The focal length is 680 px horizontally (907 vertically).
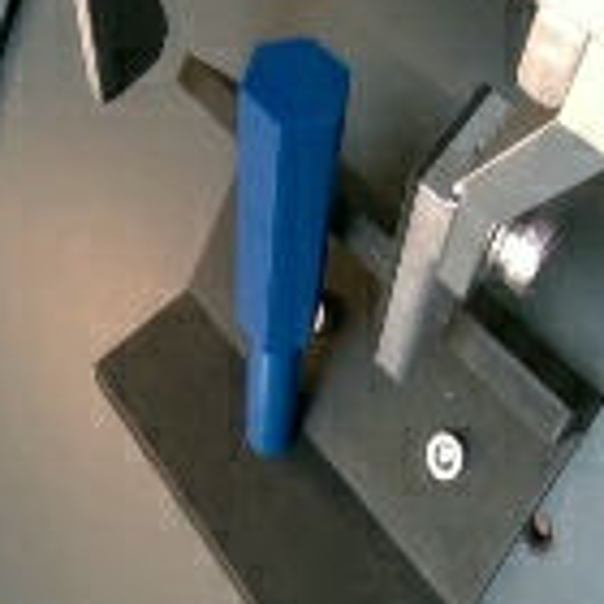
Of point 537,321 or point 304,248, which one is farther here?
point 537,321

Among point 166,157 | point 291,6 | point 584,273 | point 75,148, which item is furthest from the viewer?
point 75,148

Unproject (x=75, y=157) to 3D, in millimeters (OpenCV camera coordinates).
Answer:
(-97, -47, 279)

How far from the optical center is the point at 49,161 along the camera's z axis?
288mm

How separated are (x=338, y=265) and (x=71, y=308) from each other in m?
0.129

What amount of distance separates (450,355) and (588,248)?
40 mm

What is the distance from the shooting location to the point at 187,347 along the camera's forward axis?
0.225 metres

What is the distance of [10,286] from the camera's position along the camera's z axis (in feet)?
0.980

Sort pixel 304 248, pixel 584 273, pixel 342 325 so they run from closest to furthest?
1. pixel 304 248
2. pixel 584 273
3. pixel 342 325

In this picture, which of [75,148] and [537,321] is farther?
[75,148]

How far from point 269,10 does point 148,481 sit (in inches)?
5.38

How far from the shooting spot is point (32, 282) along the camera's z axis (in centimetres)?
29.1

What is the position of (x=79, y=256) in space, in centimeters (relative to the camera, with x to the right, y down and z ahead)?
(-9.4, -1.4, 27.6)

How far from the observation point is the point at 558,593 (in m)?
0.182

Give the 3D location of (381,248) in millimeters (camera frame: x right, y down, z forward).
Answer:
(18, -9, 157)

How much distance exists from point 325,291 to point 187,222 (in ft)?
0.213

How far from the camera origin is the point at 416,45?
0.678 ft

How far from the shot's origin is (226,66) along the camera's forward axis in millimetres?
241

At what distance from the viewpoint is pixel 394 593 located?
0.189m

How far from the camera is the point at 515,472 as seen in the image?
0.182 metres

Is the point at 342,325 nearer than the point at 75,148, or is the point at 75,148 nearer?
the point at 342,325

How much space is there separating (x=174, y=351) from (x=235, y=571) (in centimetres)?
6.3

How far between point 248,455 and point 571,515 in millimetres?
89
